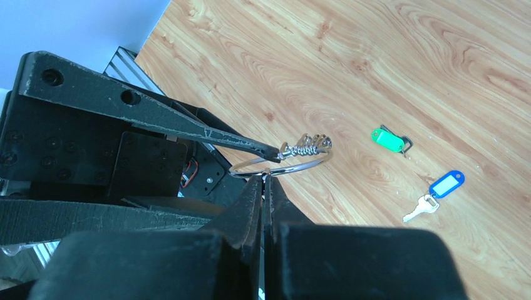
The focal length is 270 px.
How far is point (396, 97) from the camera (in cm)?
40.2
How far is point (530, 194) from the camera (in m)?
0.34
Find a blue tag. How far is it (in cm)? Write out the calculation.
Position in the image: (450, 181)
Endpoints: (432, 194), (462, 173)
Span in pixels = √((462 - 432)² + (194 - 173)²) = 37 px
True span ≈ 4.8 cm
Distance from the camera = focal length × true span / span in pixels = 270 × 4.8 / 37 = 35.0 cm
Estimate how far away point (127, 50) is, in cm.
63.5
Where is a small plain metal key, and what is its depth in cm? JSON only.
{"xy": [424, 207], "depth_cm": 38.3}
